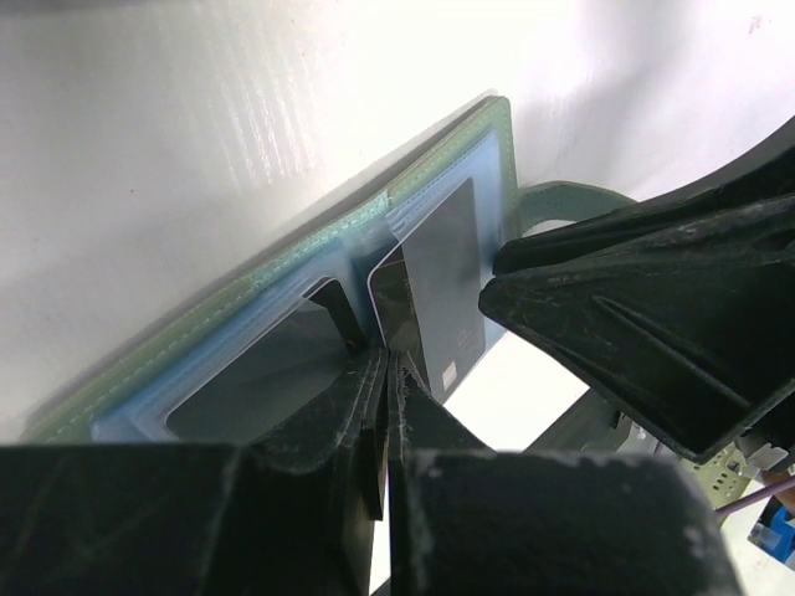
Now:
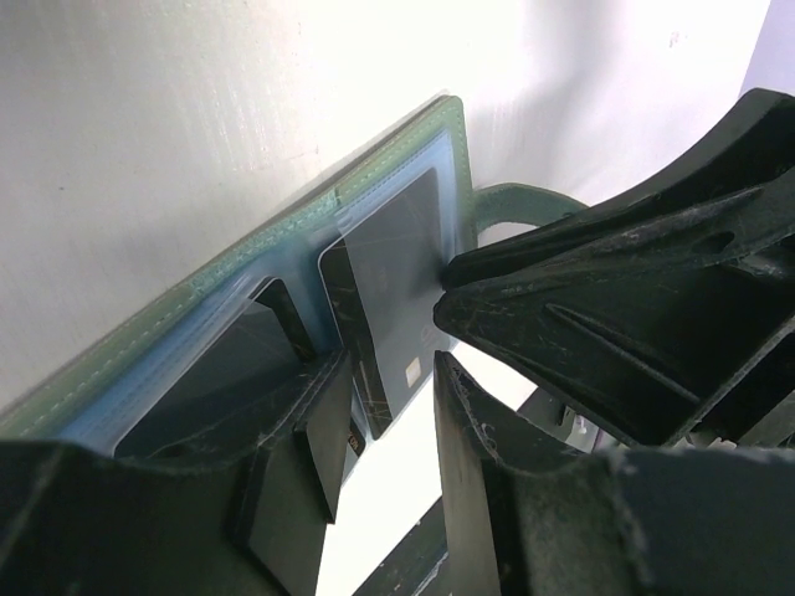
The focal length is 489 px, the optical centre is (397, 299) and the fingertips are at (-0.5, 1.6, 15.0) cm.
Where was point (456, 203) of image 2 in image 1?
[501, 201]
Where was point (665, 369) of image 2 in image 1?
[714, 371]
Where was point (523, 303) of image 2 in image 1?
[569, 293]
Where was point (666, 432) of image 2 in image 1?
[712, 437]
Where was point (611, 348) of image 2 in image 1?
[658, 345]
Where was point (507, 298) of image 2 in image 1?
[553, 287]
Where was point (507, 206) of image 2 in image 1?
[554, 204]
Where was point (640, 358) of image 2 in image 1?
[688, 357]
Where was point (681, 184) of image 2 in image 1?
[745, 178]
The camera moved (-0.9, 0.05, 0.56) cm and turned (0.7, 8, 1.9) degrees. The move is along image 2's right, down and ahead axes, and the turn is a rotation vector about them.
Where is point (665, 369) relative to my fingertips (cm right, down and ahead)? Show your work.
Same point in image 1: (714, 371)
Lens distortion: small
With the camera's turn undone = (714, 371) rotated by (-0.7, -8, -1.9) degrees = (627, 363)
Shift in x = 627 - 665 = -38 px
Pixels from centre = 627 - 397 = 230 px
Depth = (focal length * move right - pixels from centre * move ahead) / shift = (489 * (-0.9) - 230 * 0.56) / (-38) = (-440.1 - 128.8) / (-38) = -568.9 / (-38) = 15.0 cm
Right of the camera ~ 8.4 cm
Down from the camera ~ 2.2 cm
Offset = (right, down, depth) - fingertips = (8.4, 2.2, 15.0) - (-0.5, 1.6, 15.0) = (8.9, 0.6, 0.0) cm
Between the fingers? no
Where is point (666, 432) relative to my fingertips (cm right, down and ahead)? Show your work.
Same point in image 1: (712, 437)
Lens distortion: small
With the camera's turn undone = (712, 437) rotated by (-0.7, -8, -1.9) degrees = (628, 424)
Shift in x = 628 - 666 = -38 px
Pixels from centre = 628 - 397 = 231 px
Depth = (focal length * move right - pixels from centre * move ahead) / shift = (489 * (-0.9) - 231 * 0.56) / (-38) = (-440.1 - 129.36) / (-38) = -569.46 / (-38) = 15.0 cm
Right of the camera ~ 8.4 cm
Down from the camera ~ 4.2 cm
Offset = (right, down, depth) - fingertips = (8.4, 4.2, 15.0) - (-0.5, 1.6, 15.0) = (8.9, 2.6, 0.0) cm
Between the fingers? no
